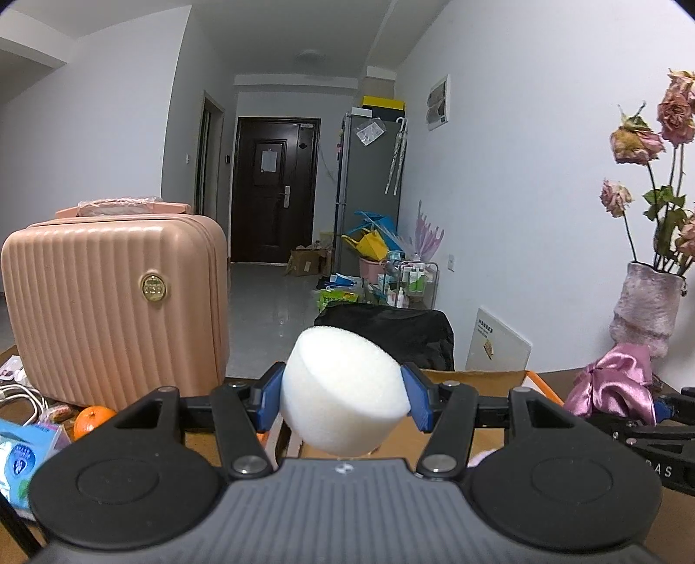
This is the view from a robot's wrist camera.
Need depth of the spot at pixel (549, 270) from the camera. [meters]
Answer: Around 0.96 metres.
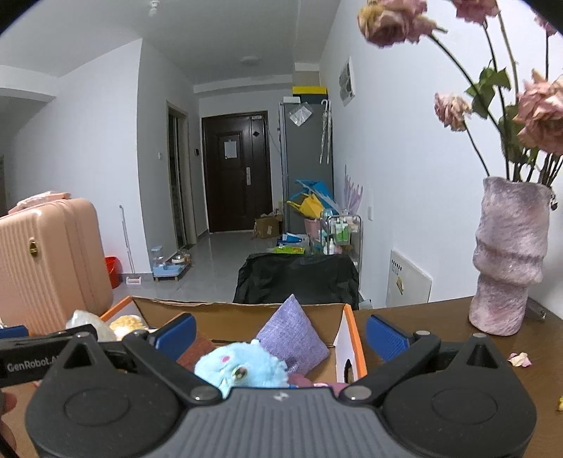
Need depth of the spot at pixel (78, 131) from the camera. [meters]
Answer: Around 2.02 metres.
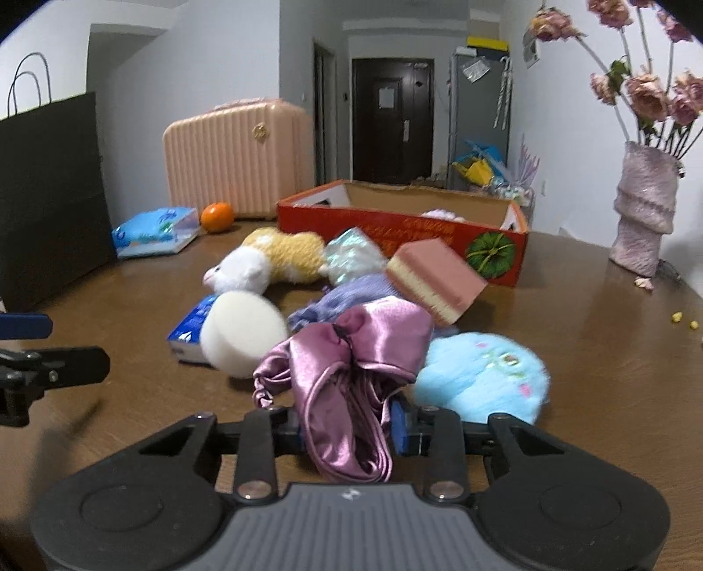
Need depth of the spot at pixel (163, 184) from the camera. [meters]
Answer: Around 2.93 metres.
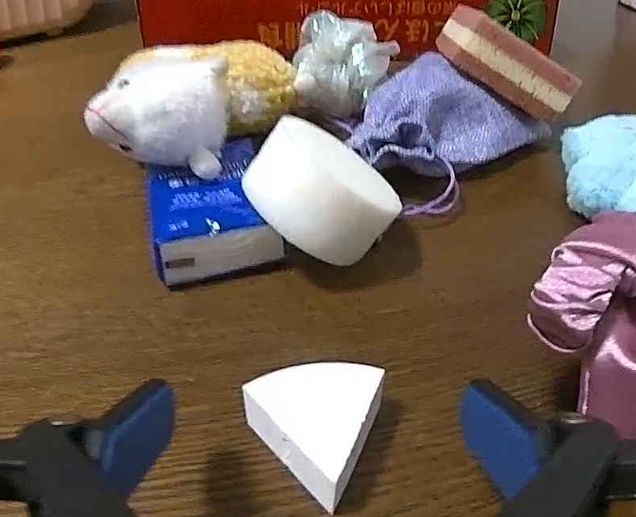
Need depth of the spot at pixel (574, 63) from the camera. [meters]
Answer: Around 0.46 metres.
